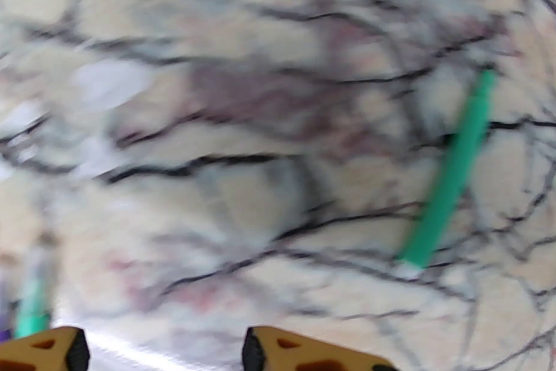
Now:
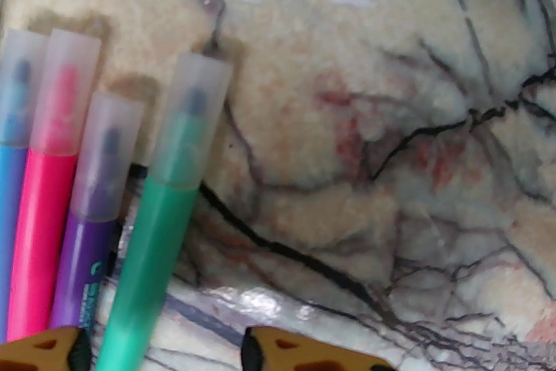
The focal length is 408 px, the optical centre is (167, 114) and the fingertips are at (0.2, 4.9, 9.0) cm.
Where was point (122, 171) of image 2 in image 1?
[8, 305]
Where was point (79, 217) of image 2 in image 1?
out of view
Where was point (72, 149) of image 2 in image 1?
out of view
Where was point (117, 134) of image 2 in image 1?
[2, 285]
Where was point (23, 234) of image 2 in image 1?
out of view
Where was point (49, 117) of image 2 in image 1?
out of view
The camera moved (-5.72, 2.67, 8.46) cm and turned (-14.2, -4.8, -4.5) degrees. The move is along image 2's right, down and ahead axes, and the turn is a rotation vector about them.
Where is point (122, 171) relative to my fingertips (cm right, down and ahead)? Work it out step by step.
Same point in image 1: (8, 305)
Lens distortion: too large to triangulate
Depth by eye: about 11.5 cm
Right of the camera = (x - centre x) * depth / focal length = (122 - 167) * 11.5 / 408 = -1.3 cm
Down from the camera = (y - centre y) * depth / focal length = (171 - 114) * 11.5 / 408 = 1.6 cm
From the fingertips = (right, down, depth) - fingertips = (-1.3, 1.6, 11.5) - (0.2, 4.9, 9.0) = (-1.5, -3.3, 2.5) cm
Is that point where the fingertips would close? no
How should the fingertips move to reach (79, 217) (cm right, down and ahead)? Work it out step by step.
Same point in image 1: out of view, so can't triangulate
Depth by eye: about 11.3 cm
Right of the camera: about -2.6 cm
Down from the camera: about 3.0 cm
From the fingertips = (right, down, depth) - fingertips = (-2.6, 3.0, 11.3) - (0.2, 4.9, 9.0) = (-2.8, -1.9, 2.3) cm
Is that point where the fingertips would close? no
